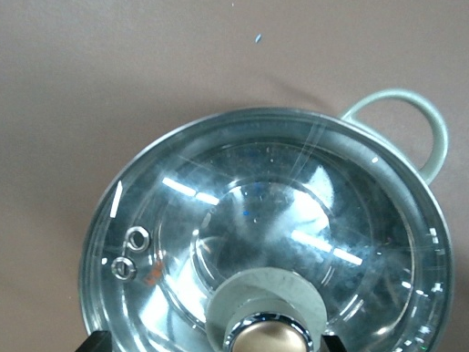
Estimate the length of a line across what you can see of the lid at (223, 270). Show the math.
Real size ≈ 23.6 cm
Opposite edges: (81, 270), (452, 270)
Size in pixels = 452 - 81 = 371 px
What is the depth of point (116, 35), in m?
0.31
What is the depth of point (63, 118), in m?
0.33
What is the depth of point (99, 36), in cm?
31.5
